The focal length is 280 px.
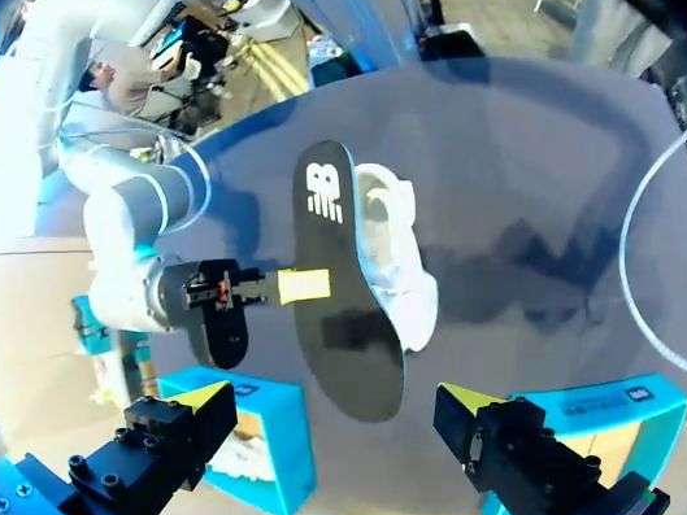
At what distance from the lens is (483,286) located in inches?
15.72

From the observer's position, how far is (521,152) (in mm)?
377

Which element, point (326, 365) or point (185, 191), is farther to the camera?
point (185, 191)

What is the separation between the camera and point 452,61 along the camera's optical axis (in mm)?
420

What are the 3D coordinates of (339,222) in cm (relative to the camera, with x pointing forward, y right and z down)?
(22.2, -0.3, -2.8)

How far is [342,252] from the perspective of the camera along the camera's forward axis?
8.67 inches

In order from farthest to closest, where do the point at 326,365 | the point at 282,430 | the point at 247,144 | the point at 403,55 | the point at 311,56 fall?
the point at 311,56 → the point at 403,55 → the point at 247,144 → the point at 282,430 → the point at 326,365

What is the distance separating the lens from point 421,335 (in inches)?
15.06

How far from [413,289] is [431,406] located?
0.231 metres

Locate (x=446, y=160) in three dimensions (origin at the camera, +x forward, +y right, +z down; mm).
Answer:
(429, 175, -170)

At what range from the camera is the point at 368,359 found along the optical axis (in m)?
0.218

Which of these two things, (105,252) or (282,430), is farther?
(282,430)

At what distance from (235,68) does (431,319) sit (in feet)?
7.784

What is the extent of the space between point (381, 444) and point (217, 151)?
0.802 metres

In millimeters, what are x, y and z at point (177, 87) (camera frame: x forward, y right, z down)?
(1372, -1119, -1217)

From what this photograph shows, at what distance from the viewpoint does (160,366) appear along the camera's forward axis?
2.460ft

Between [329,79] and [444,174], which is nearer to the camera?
[444,174]

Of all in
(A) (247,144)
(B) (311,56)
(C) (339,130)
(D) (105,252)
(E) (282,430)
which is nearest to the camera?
(D) (105,252)

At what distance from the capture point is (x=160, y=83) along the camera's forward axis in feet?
3.928

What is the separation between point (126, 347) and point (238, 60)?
230.8 cm

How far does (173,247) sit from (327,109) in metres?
0.579

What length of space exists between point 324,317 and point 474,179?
1.147ft

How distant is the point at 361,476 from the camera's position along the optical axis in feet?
1.503
